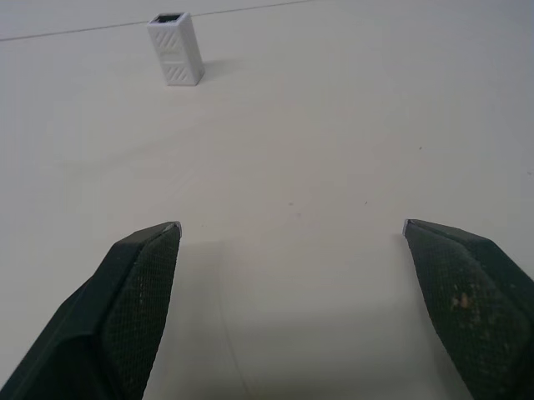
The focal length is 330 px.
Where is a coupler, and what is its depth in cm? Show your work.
Position in the image: (175, 51)
Edge pixels: (157, 55), (197, 44)
Span in pixels = √((197 − 157)² + (55 − 44)²) = 41 px
Real span ≈ 2.3 cm
Distance from the camera = focal length × real span / span in pixels = 330 × 2.3 / 41 = 18.5 cm
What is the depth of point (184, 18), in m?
0.169
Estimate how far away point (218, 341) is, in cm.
9.2
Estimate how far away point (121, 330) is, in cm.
6.2
